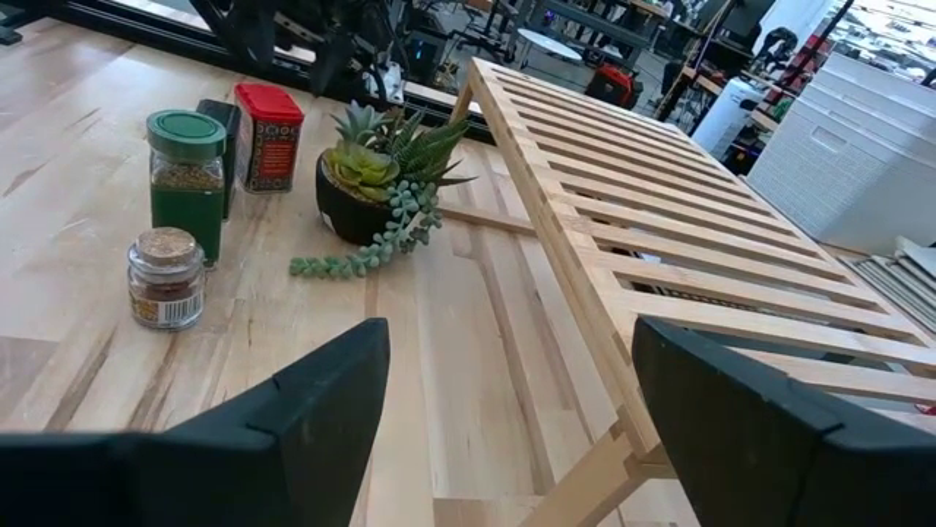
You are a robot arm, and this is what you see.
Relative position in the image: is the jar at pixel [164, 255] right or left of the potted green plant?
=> Left.
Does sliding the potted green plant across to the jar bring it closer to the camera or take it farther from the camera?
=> Closer.
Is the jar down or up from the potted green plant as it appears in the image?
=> Down.
